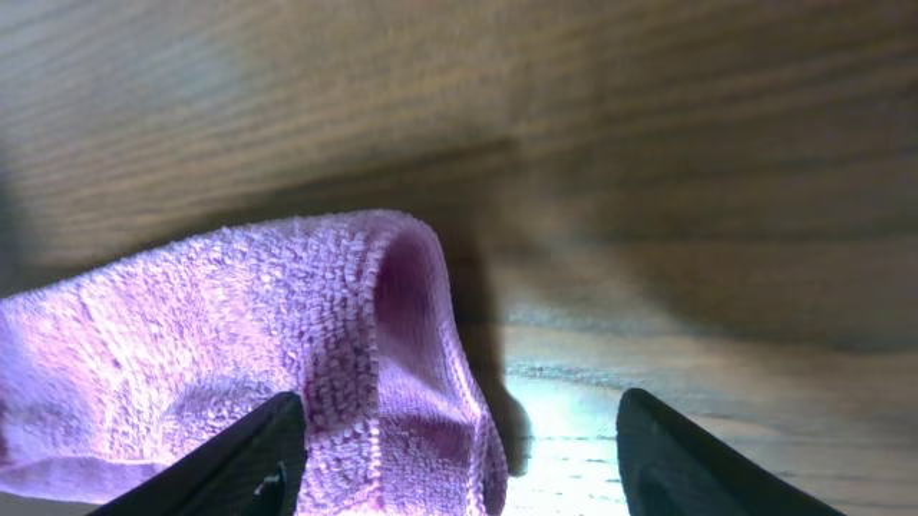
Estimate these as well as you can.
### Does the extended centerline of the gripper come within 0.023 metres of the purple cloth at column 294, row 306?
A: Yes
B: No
B

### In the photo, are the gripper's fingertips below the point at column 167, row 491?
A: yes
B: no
B

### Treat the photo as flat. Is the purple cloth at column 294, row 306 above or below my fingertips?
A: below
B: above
B

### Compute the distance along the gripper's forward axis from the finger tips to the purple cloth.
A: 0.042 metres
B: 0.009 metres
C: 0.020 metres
A

